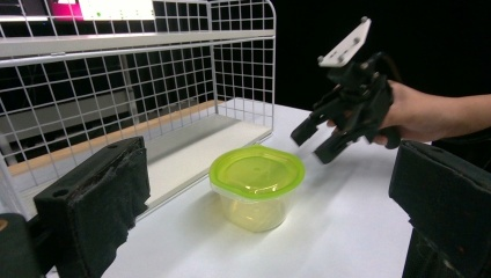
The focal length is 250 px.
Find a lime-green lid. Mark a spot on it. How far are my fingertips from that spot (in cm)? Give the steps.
Where the fingertips would meet: at (266, 155), depth ≈ 11.4 cm
Lime-green lid: at (257, 178), depth ≈ 27.5 cm
Ahead = object depth − fingertip depth = 27.5 − 11.4 = 16.1 cm
Right of the fingertips ≈ 0.4 cm
Down from the fingertips ≈ 3.6 cm
Straight-line distance = √(ahead² + right² + down²) = √(16.1² + 0.4² + 3.6²) = 16.5 cm
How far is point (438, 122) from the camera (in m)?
0.338
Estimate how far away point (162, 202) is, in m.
0.322
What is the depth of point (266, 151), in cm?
32.4
